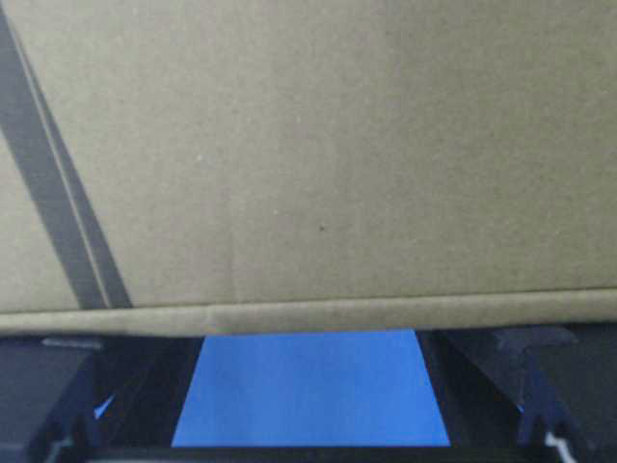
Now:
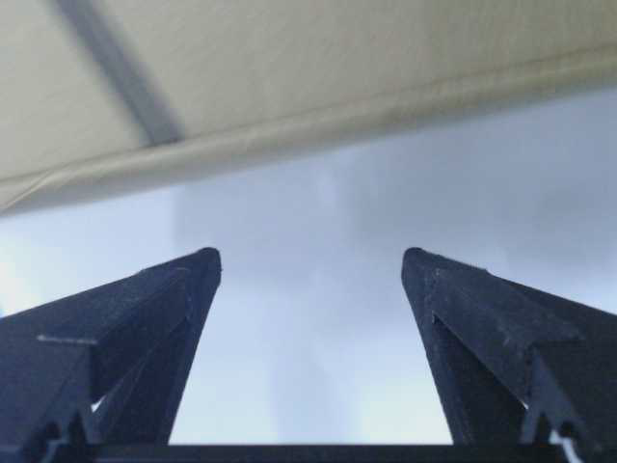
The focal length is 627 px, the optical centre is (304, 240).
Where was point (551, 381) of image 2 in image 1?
on the gripper
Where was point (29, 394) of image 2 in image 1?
on the gripper
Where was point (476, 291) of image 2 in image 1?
on the gripper
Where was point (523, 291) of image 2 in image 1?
on the gripper
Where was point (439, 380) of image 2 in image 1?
on the gripper
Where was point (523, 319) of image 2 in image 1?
on the gripper
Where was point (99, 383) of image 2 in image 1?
on the gripper
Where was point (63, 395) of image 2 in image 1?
on the gripper
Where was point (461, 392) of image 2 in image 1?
on the gripper
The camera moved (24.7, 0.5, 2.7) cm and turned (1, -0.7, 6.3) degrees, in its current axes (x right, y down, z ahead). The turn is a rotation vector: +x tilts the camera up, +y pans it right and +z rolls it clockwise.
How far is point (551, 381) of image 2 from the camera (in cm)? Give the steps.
Same point in image 1: it moves with the camera, so can't triangulate
Depth by eye ≈ 7.8 cm
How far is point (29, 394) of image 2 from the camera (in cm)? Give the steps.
Same point in image 1: it moves with the camera, so can't triangulate
Depth by eye ≈ 7.9 cm
